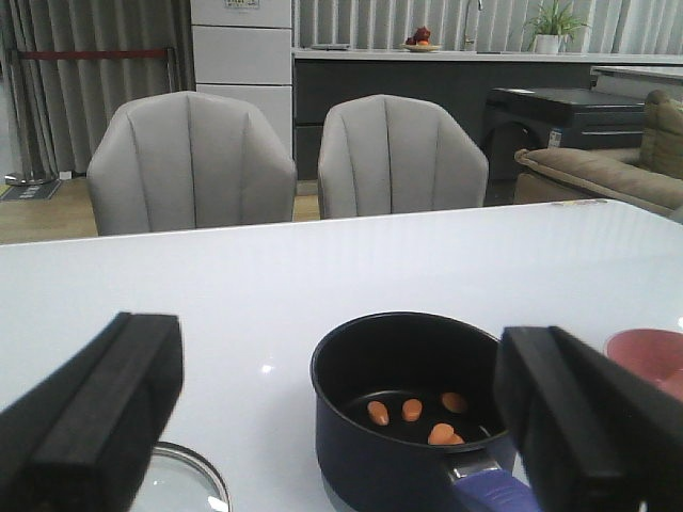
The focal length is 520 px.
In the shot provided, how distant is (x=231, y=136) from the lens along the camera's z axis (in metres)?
1.27

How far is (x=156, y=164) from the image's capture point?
1.22m

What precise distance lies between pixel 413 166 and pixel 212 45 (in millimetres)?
1784

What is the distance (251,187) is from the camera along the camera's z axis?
1273mm

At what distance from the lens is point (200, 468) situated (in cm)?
41.5

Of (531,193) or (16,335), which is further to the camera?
(531,193)

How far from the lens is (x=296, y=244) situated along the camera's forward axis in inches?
33.37

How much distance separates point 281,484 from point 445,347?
186 millimetres

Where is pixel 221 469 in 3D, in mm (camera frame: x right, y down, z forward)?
(-97, 191, 423)

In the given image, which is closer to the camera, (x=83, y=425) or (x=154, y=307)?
(x=83, y=425)

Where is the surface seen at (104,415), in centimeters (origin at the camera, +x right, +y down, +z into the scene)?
(-3.4, 2.6, 7.5)

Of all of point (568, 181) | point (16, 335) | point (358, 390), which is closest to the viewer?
point (358, 390)

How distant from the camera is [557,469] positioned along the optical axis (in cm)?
7.9

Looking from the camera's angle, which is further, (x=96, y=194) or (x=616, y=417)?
(x=96, y=194)

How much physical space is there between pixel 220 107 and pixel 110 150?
11.02 inches

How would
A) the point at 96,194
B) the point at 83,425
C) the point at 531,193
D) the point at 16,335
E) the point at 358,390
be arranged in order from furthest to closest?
the point at 531,193 > the point at 96,194 > the point at 16,335 > the point at 358,390 > the point at 83,425

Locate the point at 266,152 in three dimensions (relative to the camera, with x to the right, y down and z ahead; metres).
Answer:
(-0.182, -0.192, 1.251)

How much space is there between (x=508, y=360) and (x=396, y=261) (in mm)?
702

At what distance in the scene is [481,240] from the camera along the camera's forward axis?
2.919ft

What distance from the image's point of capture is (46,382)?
8.1cm

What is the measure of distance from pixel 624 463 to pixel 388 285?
658 millimetres

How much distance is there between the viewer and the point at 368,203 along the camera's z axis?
138.4 centimetres

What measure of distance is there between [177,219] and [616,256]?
94.2cm
